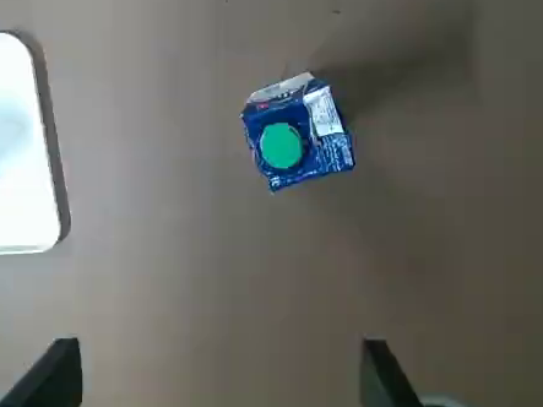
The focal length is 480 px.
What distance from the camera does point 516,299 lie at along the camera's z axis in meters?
0.598

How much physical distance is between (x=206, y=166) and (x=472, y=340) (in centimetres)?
39.7

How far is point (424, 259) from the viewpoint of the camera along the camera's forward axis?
1.925 ft

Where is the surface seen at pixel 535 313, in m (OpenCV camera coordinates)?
(0.323, 0.134, 0.601)

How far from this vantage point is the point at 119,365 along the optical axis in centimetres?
63.7

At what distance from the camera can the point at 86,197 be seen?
57.5 cm

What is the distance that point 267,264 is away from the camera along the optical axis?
1.949 feet

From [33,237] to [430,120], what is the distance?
500 mm

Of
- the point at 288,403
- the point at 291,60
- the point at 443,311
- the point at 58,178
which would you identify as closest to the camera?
the point at 291,60

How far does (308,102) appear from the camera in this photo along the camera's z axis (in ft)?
1.145

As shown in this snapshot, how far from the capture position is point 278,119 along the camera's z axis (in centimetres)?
35.9

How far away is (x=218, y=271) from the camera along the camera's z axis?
0.598 metres

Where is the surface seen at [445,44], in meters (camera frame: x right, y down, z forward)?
(0.191, -0.175, 0.520)

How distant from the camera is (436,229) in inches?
22.69

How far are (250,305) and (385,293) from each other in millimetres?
169

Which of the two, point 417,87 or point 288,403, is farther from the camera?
point 288,403

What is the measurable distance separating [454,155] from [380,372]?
0.479m

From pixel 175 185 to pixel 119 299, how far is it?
172mm

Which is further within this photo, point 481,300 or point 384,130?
point 481,300

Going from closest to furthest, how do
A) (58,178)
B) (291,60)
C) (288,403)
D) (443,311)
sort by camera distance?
(291,60), (58,178), (443,311), (288,403)

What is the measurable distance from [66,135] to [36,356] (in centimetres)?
30.8

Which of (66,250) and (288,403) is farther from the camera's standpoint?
(288,403)

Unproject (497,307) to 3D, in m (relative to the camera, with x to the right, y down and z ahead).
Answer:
(0.277, 0.127, 0.601)
